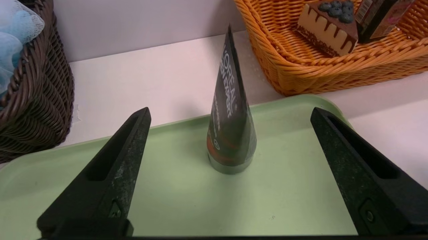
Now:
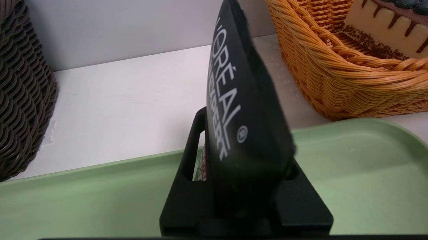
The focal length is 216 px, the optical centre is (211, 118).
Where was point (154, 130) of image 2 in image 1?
[160, 108]
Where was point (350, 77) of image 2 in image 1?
[287, 69]
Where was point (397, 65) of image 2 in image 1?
[311, 62]
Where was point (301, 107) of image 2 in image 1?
[265, 88]
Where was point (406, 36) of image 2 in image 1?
[334, 37]
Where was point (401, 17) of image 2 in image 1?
[331, 23]
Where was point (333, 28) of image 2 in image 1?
[291, 27]
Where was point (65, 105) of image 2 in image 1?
[83, 91]
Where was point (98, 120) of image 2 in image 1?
[113, 102]
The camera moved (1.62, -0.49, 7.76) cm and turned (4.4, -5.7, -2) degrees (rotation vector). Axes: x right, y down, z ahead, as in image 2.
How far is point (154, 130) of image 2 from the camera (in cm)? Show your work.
Match in image 1: (160, 108)
Lens distortion: small
Corrected for the turn = (160, 108) rotated by (-4.4, 5.7, 2) degrees = (182, 123)
Shift in x = 182 − 154 = 28 px
Pixels from centre = 182 − 211 = -29 px
Depth = (focal length × move right − pixels from centre × move ahead) / shift = (216 × 1.62 − (-29) × 7.76) / 28 = (349.92 − (-225.04)) / 28 = 574.96 / 28 = 20.5 cm
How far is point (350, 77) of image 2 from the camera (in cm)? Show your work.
Match in image 1: (287, 69)
Lens distortion: small
Corrected for the turn = (287, 69) rotated by (-4.4, 5.7, 2) degrees = (312, 88)
Shift in x = 312 − 350 = -38 px
Pixels from centre = 312 − 211 = 101 px
Depth = (focal length × move right − pixels from centre × move ahead) / shift = (216 × 1.62 − 101 × 7.76) / (-38) = (349.92 − 783.76) / (-38) = -433.84 / (-38) = 11.4 cm
